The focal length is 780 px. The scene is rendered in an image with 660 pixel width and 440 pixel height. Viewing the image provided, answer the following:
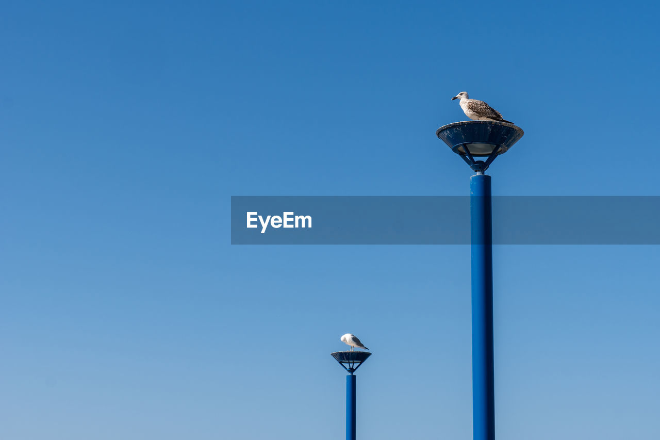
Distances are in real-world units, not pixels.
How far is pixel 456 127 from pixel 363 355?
675 inches

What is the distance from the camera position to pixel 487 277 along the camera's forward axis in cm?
1320

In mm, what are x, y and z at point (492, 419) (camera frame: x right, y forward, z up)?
(2644, 12719, -3243)

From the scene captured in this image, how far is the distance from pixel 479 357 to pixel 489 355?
163mm

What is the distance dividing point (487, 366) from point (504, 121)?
14.0 feet

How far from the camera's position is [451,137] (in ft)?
46.1

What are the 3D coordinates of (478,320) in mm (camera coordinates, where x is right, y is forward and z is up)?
(2480, 13047, -1668)

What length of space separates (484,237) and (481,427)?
3147 mm

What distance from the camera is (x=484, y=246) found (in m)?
13.3

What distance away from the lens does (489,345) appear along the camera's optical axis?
13016 mm

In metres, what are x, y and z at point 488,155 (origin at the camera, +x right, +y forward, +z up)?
(2.87, 14.16, 1.18)

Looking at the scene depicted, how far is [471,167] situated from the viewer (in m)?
14.2

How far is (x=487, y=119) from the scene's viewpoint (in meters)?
13.9

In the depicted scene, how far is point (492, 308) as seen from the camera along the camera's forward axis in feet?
43.2

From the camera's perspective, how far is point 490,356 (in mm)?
12969

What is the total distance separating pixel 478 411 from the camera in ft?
41.7
